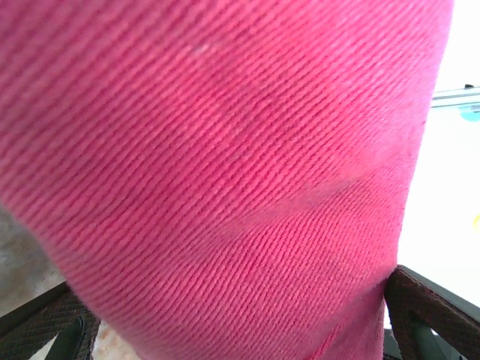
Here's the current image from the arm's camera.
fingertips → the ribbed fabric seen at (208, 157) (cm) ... 5.7
